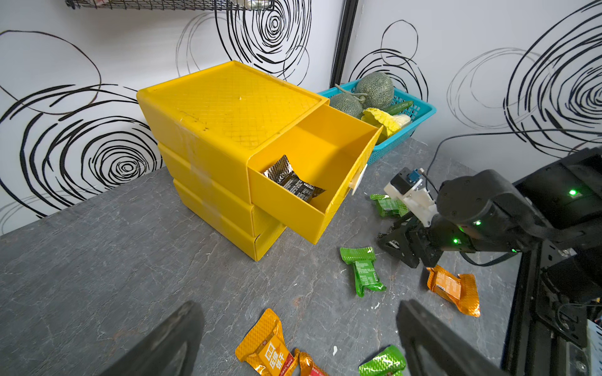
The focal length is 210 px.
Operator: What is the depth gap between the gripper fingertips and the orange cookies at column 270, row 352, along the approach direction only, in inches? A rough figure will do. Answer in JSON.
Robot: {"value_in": 4}
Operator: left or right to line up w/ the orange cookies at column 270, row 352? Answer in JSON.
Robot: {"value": "left"}
